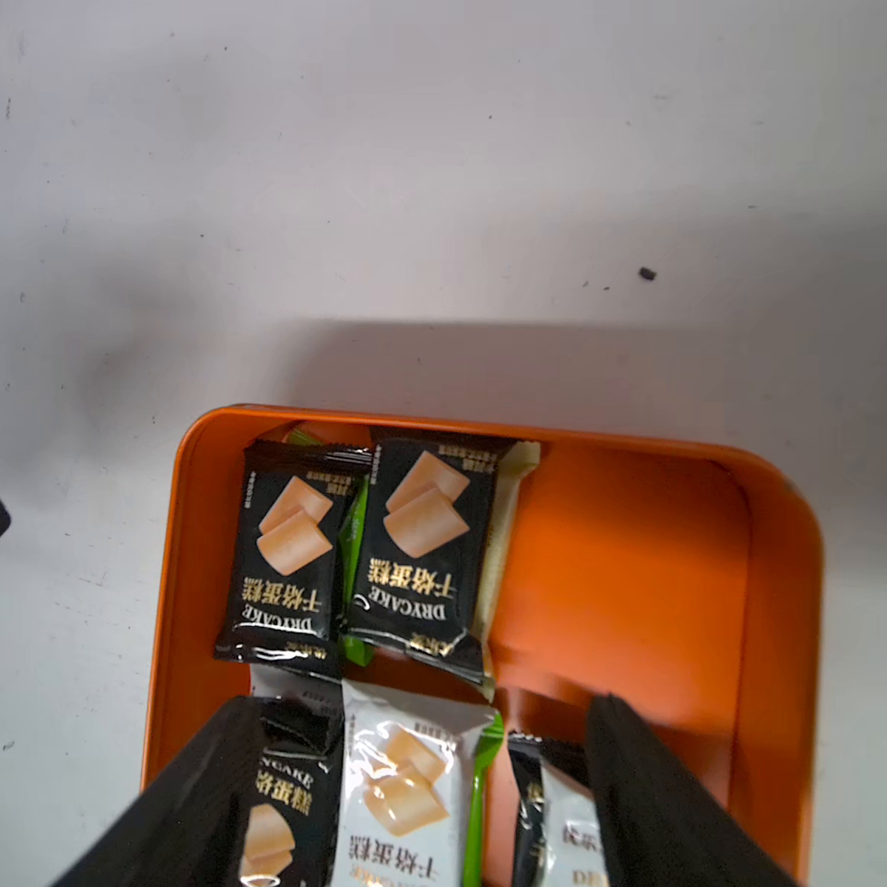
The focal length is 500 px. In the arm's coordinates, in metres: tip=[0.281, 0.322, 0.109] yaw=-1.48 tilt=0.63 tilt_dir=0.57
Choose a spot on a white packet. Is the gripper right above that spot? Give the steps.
White packet: at (409, 737)
Where the gripper would land: (490, 621)
Offset right in the image ~ -0.024 m
Offset up in the image ~ -0.032 m
Image right, in the arm's axes = (cos(yaw), sin(yaw)) = (cos(-1.48), sin(-1.48)) = (0.091, -0.996)
Image up, in the arm's axes = (-sin(yaw), cos(yaw)) = (0.996, 0.091)
Move = offset right * image right + offset up * image up = -0.024 * (0.091, -0.996) + (-0.032) * (0.996, 0.091) = (-0.034, 0.021) m
New position = tip + move = (0.281, 0.322) + (-0.034, 0.021) = (0.247, 0.343) m
Length of the move = sqrt((-0.034)**2 + 0.021**2) = 0.040 m
Lined up (within 0.02 m)? 0.040 >= 0.02, so no
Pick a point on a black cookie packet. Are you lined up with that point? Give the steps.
Black cookie packet: at (528, 746)
Where the gripper would land: (490, 621)
Offset right in the image ~ 0.011 m
Offset up in the image ~ -0.036 m
Image right, in the arm's axes = (cos(yaw), sin(yaw)) = (cos(-1.48), sin(-1.48)) = (0.091, -0.996)
Image up, in the arm's axes = (-sin(yaw), cos(yaw)) = (0.996, 0.091)
Move = offset right * image right + offset up * image up = 0.011 * (0.091, -0.996) + (-0.036) * (0.996, 0.091) = (-0.035, -0.014) m
New position = tip + move = (0.281, 0.322) + (-0.035, -0.014) = (0.246, 0.308) m
Length of the move = sqrt((-0.035)**2 + (-0.014)**2) = 0.038 m
Lined up (within 0.02 m)? 0.038 >= 0.02, so no
